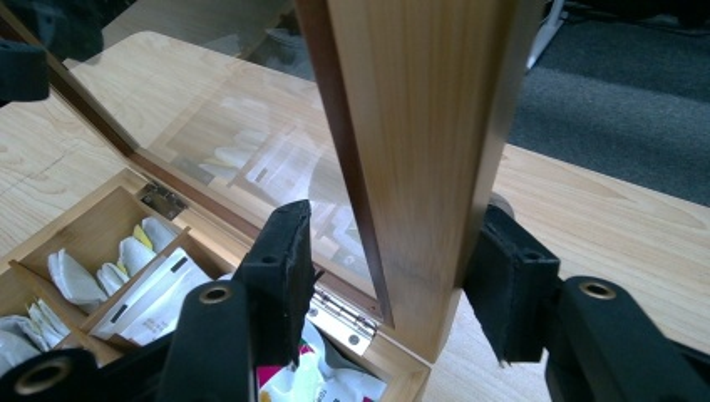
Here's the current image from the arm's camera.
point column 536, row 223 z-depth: 27.7 cm.
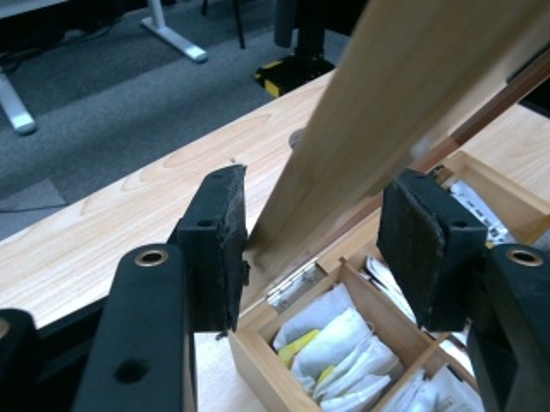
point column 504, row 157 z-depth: 39.7 cm.
